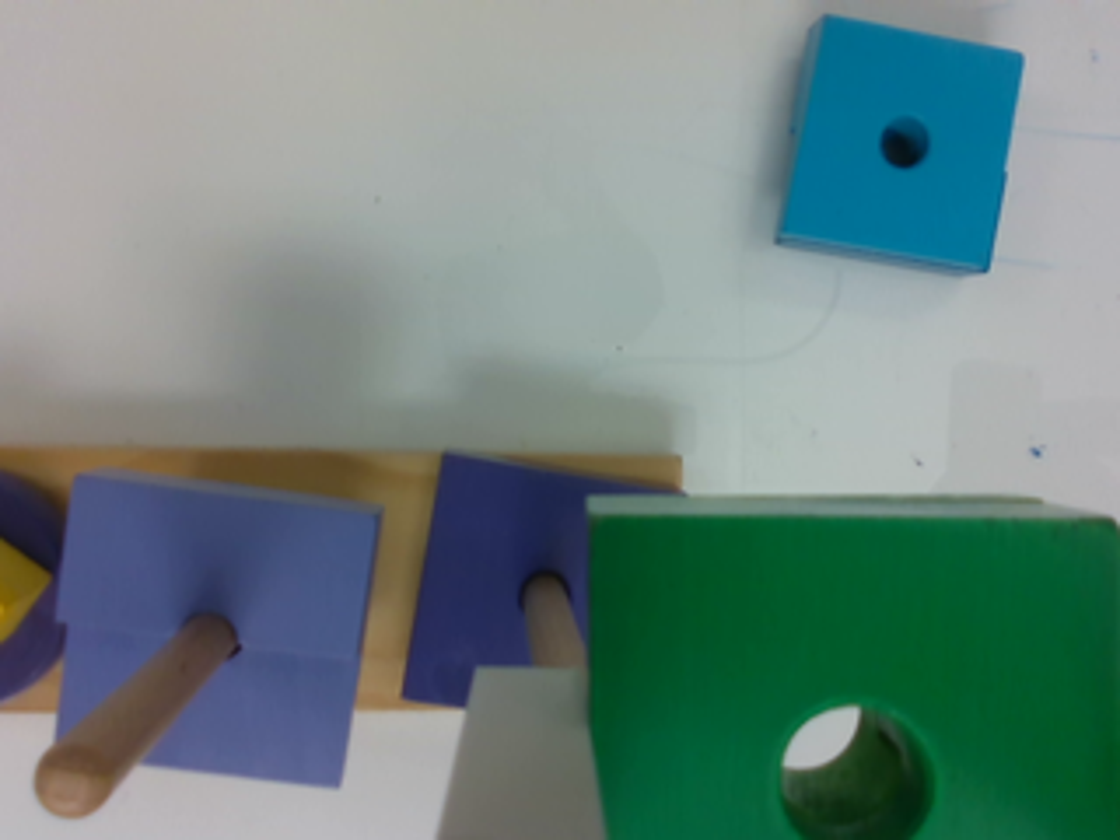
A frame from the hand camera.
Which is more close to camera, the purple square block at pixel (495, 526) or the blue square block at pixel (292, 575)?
That would be the blue square block.
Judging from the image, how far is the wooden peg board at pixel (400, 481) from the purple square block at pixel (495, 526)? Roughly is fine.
Around 37 mm, point to point.
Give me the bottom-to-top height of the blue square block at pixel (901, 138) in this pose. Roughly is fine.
It stands 26 mm high.
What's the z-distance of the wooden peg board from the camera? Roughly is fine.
Close to 345 mm.
